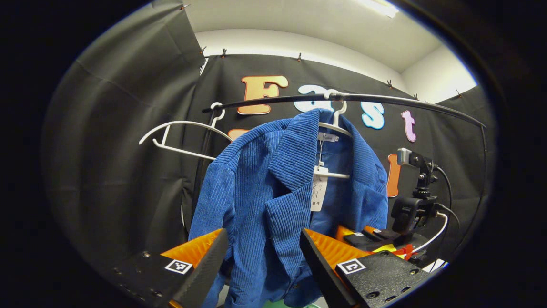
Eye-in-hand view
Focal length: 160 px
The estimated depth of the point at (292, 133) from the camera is 21.5 centimetres.
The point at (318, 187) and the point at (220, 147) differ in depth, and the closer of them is the point at (318, 187).
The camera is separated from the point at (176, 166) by 73.9 centimetres.
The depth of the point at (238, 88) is 87.3 centimetres.
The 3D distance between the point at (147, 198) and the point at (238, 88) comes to 87.9 centimetres.
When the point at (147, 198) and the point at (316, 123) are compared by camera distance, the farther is the point at (147, 198).
